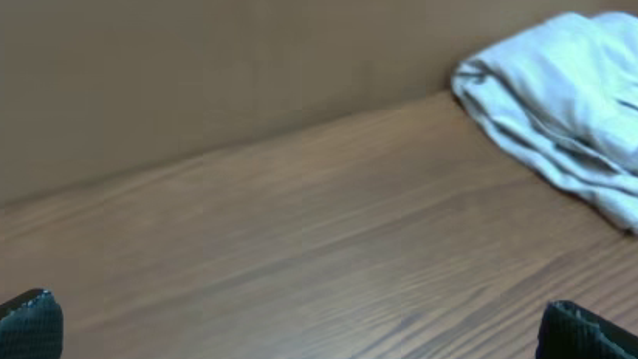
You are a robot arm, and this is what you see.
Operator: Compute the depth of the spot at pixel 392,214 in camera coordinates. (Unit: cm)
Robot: 51.8 cm from the camera.
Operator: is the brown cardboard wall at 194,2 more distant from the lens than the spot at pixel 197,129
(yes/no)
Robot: no
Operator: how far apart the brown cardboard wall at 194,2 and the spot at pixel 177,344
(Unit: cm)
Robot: Around 29.6 cm, point to point.
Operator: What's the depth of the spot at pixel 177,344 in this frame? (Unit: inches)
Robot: It's about 16.5 in away.
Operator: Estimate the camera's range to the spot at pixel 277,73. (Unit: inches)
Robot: It's about 21.2 in away.
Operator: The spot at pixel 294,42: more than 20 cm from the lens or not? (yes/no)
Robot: yes
